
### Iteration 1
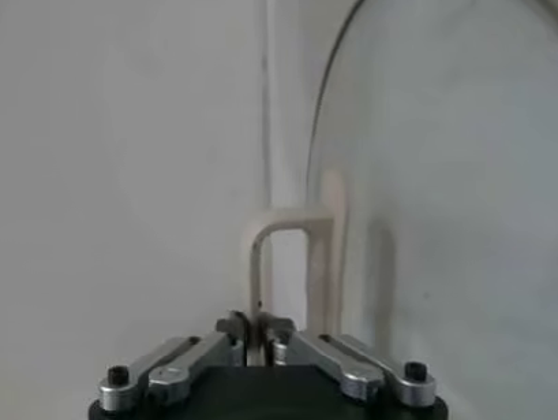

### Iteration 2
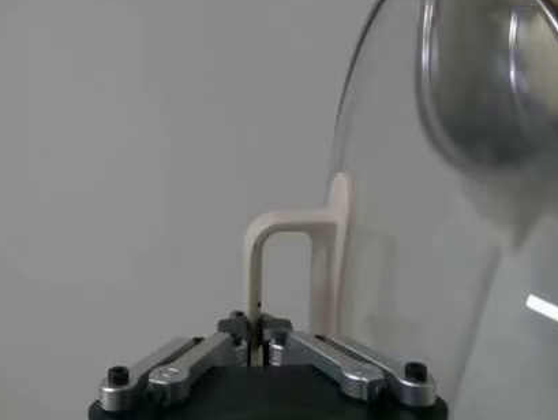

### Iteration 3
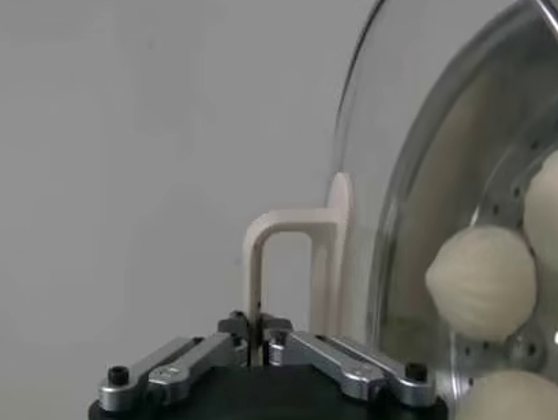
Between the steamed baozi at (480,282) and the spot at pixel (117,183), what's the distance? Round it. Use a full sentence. The real-world distance between the steamed baozi at (480,282) and the spot at pixel (117,183) is approximately 15 inches.
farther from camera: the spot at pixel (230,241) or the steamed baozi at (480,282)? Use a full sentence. Looking at the spot at pixel (230,241) and the steamed baozi at (480,282), the one further back is the spot at pixel (230,241).
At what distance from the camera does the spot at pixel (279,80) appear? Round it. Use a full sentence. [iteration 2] Judging by eye, the spot at pixel (279,80) is 21 inches from the camera.
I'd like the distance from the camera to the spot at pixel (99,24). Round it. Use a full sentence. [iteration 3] The z-distance from the camera to the spot at pixel (99,24) is 19 inches.
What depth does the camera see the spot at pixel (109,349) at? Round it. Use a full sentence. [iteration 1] The distance between the lens and the spot at pixel (109,349) is 23 inches.
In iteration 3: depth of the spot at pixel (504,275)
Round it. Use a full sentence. Judging by eye, the spot at pixel (504,275) is 11 inches from the camera.
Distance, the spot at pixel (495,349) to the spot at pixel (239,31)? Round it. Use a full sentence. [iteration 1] The 3D distance between the spot at pixel (495,349) and the spot at pixel (239,31) comes to 19 inches.
